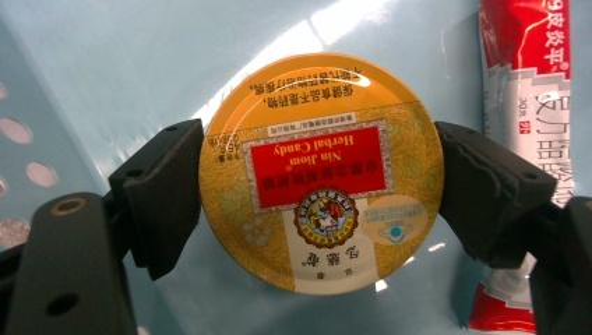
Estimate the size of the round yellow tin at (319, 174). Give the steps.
Physical size: about 5.9 cm
Opposite edges: (235, 259), (406, 88)
Size in pixels = sqrt((406 - 235)^2 + (259 - 88)^2) = 242 px
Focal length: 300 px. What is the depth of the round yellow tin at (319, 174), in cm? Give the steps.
Depth = focal length * physical size / size in pixels = 300 * 5.9 / 242 = 7.3 cm
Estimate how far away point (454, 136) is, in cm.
7.6
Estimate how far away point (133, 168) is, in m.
0.063
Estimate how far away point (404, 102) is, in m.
0.072
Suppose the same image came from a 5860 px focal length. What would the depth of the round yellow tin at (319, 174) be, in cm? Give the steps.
Depth = focal length * physical size / size in pixels = 5860 * 5.9 / 242 = 142.9 cm
